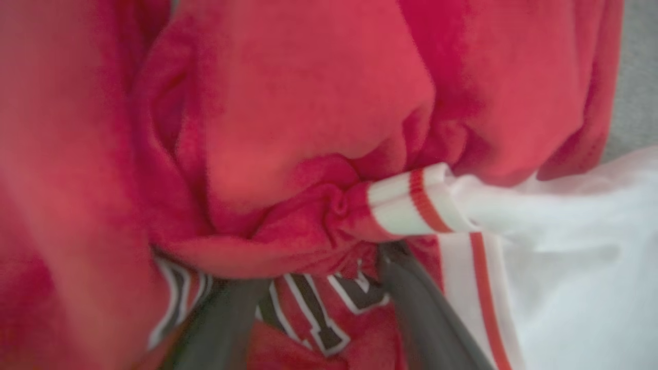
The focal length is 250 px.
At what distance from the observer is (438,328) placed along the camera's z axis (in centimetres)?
6.2
